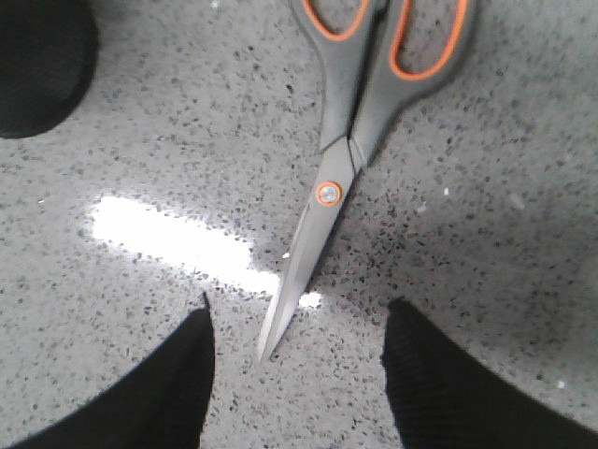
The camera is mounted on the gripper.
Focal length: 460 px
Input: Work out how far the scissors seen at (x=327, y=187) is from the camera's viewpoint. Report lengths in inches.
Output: That's 7.7 in.
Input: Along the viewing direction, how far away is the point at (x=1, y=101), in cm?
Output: Somewhere near 19.6 cm.
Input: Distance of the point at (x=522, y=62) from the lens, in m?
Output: That's 0.193 m.
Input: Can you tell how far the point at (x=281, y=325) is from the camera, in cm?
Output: Close to 20.6 cm.
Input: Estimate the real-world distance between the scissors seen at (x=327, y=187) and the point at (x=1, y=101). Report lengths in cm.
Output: Looks like 14.3 cm.
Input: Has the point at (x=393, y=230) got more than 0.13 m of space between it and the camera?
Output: Yes
